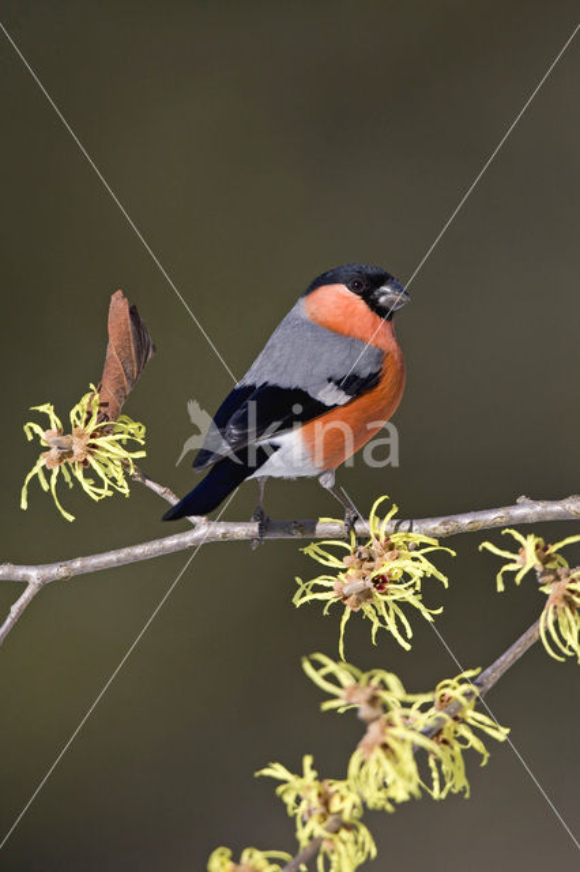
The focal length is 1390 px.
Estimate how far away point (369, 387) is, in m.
0.612
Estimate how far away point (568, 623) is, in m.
0.449
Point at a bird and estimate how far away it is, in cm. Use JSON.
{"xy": [308, 391], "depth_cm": 60.3}
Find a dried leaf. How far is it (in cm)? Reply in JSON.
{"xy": [123, 354], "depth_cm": 56.9}
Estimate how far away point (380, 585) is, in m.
0.513
